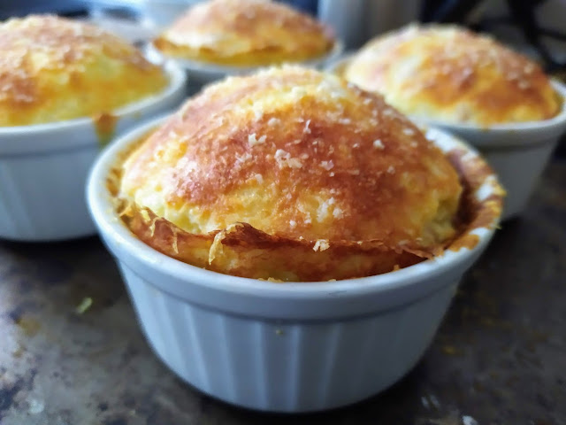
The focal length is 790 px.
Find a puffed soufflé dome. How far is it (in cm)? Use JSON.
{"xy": [289, 182], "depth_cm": 18.5}
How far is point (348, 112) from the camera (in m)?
0.202
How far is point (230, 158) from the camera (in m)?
0.189
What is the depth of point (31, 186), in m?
0.244
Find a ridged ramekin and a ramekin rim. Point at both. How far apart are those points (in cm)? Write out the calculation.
Ridged ramekin: pixel (285, 316), depth ≈ 17.2 cm
Ramekin rim: pixel (249, 283), depth ≈ 16.9 cm
Offset across the image ≈ 1.1 cm
Depth offset = 17.2 - 16.9 = 0.3 cm
Total distance = sqrt(offset across the image^2 + depth offset^2) = sqrt(1.1^2 + 0.3^2) = 1.1 cm
